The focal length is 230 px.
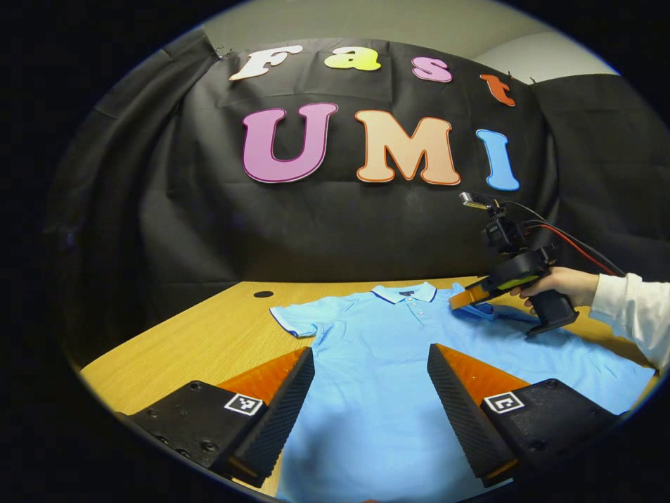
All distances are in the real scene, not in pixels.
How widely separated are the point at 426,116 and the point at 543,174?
0.547 m

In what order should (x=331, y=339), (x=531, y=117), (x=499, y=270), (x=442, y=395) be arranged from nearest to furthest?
(x=442, y=395), (x=499, y=270), (x=331, y=339), (x=531, y=117)

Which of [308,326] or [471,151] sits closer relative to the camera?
[308,326]

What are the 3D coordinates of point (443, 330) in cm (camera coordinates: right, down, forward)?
(16.1, 13.9, 29.4)

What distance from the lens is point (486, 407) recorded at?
0.169 ft

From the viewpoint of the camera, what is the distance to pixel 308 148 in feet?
2.007

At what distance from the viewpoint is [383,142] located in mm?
599

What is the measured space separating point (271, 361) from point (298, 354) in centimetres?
2.0

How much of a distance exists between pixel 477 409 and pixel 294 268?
65.2cm

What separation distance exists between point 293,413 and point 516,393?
108 millimetres

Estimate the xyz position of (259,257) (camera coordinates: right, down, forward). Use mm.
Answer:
(-241, 21, 683)

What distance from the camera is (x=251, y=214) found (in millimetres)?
659

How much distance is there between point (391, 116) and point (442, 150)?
0.209m

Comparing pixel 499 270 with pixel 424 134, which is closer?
pixel 499 270

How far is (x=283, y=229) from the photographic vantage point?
2.164ft

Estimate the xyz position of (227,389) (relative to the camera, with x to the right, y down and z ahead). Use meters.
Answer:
(-0.057, 0.075, 0.082)

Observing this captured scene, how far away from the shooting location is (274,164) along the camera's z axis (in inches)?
24.61

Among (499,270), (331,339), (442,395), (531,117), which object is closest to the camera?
(442,395)

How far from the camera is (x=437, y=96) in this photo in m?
0.564

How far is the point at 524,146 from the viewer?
0.547m

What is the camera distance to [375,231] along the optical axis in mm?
643

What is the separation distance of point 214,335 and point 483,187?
0.838m

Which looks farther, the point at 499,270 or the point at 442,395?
the point at 499,270
